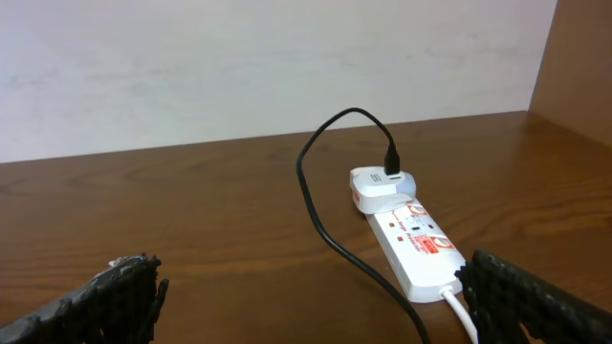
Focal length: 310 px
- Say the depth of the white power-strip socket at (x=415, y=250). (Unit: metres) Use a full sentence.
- Measured from the camera, the white power-strip socket at (x=415, y=250) is 0.304 m away.
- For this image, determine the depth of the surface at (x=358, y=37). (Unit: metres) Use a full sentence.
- The distance between the lens and the surface at (x=358, y=37) is 0.563 m.
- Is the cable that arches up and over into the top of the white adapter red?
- No, it's black.
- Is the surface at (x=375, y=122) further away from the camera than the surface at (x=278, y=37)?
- yes
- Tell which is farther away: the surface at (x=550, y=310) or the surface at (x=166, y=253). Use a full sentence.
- From the camera's viewpoint, the farther of the surface at (x=550, y=310) and the surface at (x=166, y=253) is the surface at (x=166, y=253).
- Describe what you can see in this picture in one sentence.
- A white power strip with a white adapter and a black cable plugged into it lies on a brown wooden surface in front of a plain pale wall, with dark gripper fingers at the lower edges.
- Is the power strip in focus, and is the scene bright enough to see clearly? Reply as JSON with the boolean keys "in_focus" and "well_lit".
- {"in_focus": true, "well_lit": true}
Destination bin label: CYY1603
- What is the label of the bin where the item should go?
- CYY1603
